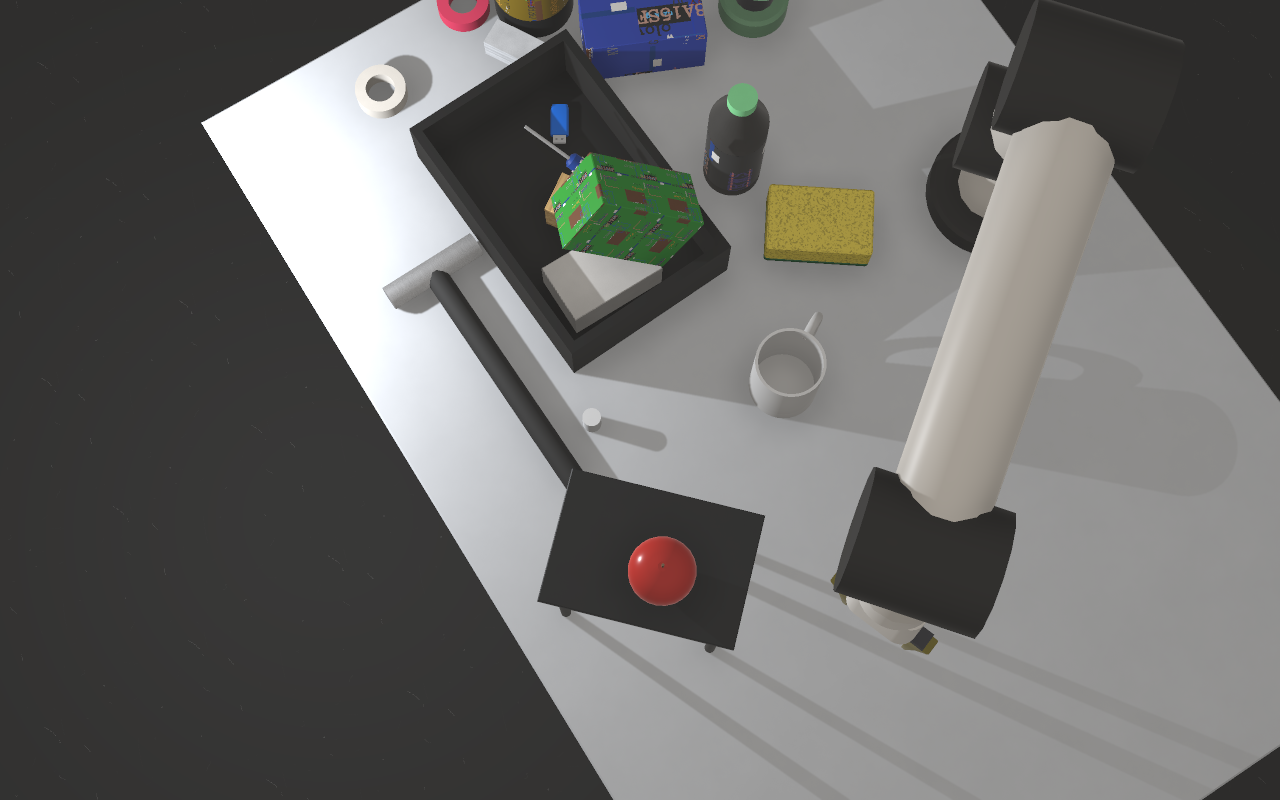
**what's the gap in depth from point column 966, row 333 to the box seen at column 596, row 285
Give it in metres.**
approx. 0.43 m

**Given 3 m, is the block seen at column 509, row 42 nearer the camera than that? True or false?**
true

**Distance of the bottle seen at column 735, row 141 relative to the block seen at column 509, row 42 in metres?**
approx. 0.31 m

**What distance separates point column 428, row 483 from the camera in metres?**
approx. 1.73 m

**Need depth of the bottle seen at column 735, row 141 from the camera. Give it in metres.**
approx. 1.67 m

